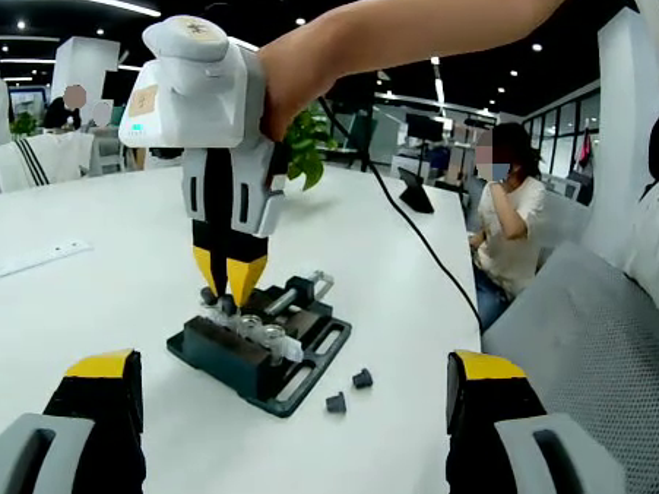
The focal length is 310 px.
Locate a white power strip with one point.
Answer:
(13, 269)

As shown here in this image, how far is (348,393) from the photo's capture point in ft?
0.84

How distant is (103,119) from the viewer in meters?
2.83

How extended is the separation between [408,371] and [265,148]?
254 mm

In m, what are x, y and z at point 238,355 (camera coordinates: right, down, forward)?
(-0.067, 0.085, 0.219)

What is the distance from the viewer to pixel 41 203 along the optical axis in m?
0.54

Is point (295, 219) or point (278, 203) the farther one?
point (295, 219)

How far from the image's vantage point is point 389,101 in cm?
565.4

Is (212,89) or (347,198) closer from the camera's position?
(212,89)

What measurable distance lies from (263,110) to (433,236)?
68.1 cm

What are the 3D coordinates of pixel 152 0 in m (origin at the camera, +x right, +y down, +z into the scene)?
(-2.386, -3.521, 2.782)

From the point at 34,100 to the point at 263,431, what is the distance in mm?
6478

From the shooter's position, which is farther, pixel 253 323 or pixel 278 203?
pixel 253 323

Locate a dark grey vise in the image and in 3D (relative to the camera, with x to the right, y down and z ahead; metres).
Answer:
[200, 347], at (-0.105, 0.086, 0.234)

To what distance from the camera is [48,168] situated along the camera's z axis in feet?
2.35

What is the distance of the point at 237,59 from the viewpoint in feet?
0.47

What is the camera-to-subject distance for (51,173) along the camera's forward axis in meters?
0.73

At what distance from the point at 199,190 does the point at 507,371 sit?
22.0cm

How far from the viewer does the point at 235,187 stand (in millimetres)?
198
